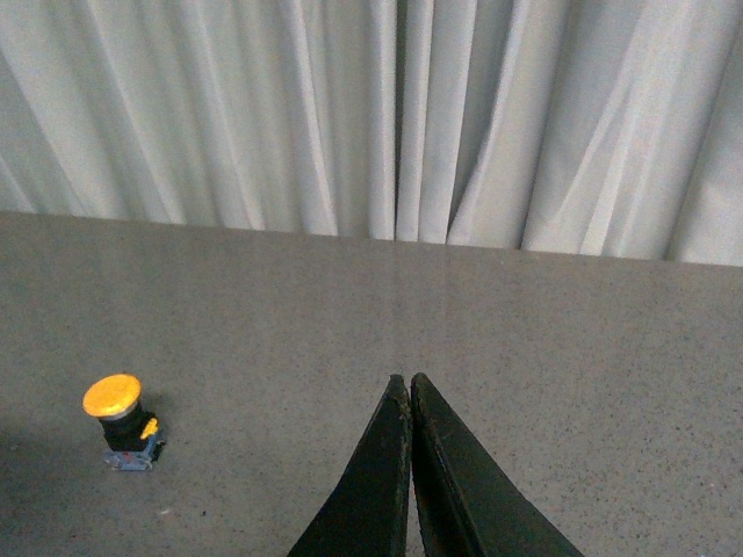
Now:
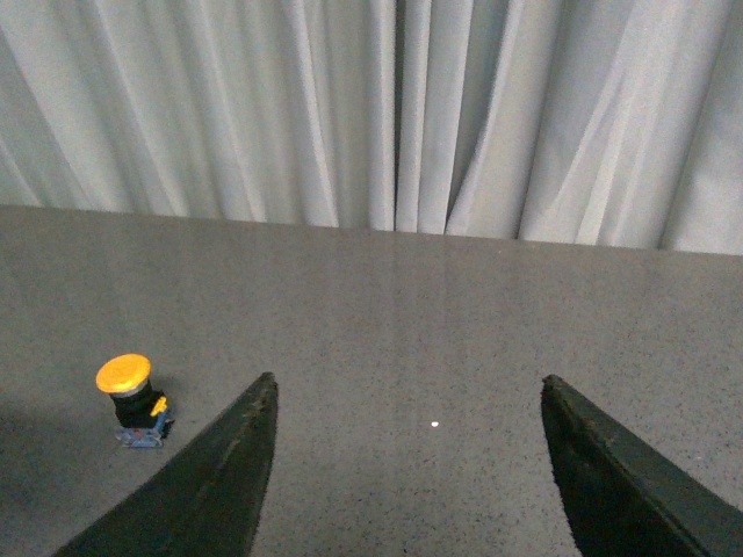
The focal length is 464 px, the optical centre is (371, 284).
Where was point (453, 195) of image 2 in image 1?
[455, 204]
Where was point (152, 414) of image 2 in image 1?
[142, 437]
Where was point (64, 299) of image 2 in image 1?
[56, 311]
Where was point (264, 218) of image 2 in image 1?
[262, 225]
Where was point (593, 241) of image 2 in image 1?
[598, 252]
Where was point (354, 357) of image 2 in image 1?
[353, 374]
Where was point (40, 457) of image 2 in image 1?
[24, 481]
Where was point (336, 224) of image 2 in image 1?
[335, 232]
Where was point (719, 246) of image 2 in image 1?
[727, 258]
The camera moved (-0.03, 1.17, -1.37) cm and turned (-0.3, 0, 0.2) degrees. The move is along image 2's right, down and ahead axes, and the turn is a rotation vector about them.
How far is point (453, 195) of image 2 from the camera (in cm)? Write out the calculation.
Same point in image 1: (455, 204)
Lens distortion: small
Corrected for the turn = (455, 204) rotated by (0.3, 0, -0.2) degrees = (455, 201)
Shift in y = 201 − 195 = 6 px, too small to triangulate
Depth ≈ 64.9 cm
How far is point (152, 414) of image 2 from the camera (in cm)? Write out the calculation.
Same point in image 1: (142, 437)
Lens distortion: small
Corrected for the turn = (142, 437) rotated by (0.3, 0, -0.2) degrees = (143, 435)
Shift in y = 435 − 414 = 21 px
Pixels from centre = 435 − 284 = 151 px
Depth = (focal length × move down − pixels from centre × move ahead) ÷ shift = (464 × 1.17 − 151 × (-1.37)) ÷ 21 = (542.88 − (-206.87)) ÷ 21 = 749.75 ÷ 21 = 35.7 cm
